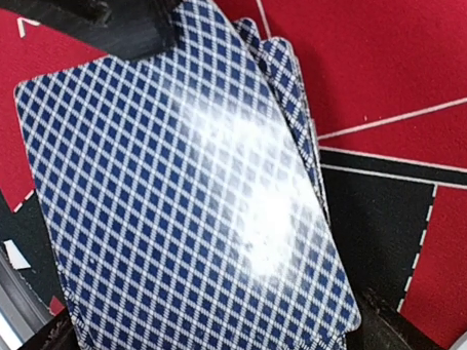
| range to the top card located at 178,200 from gripper tips | 4.4 cm |
